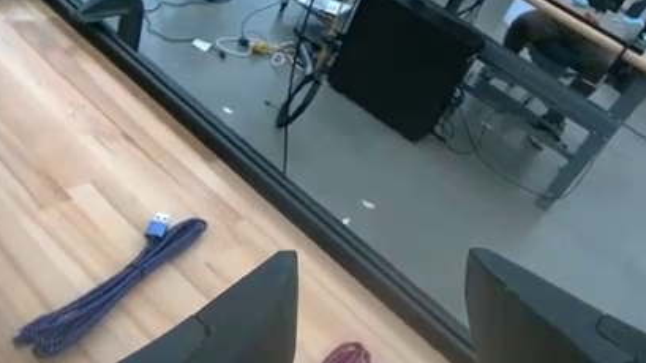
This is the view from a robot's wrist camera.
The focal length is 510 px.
Operator: Estimate the real-world distance between point (313, 152) and point (209, 54). (in feet) A rough figure will do.
Robot: 3
Operator: Which is nearest the camera out of point (313, 152) and point (209, 54)?
Robot: point (313, 152)
Operator: Which is at less depth: point (632, 175) or point (360, 10)?
Robot: point (360, 10)
Operator: distance from point (360, 10) to point (182, 316) in feet? A rough figure will do.
Robot: 8
Operator: Distance from camera: which is greater, point (182, 316) or point (289, 33)?
Robot: point (289, 33)
Operator: Find the depth of point (452, 256). (in feet) A rough figure will do.
Robot: 7
Operator: Please compute the straight-line distance between point (289, 33) and point (632, 175). (in feet) A rough figure will do.
Robot: 8
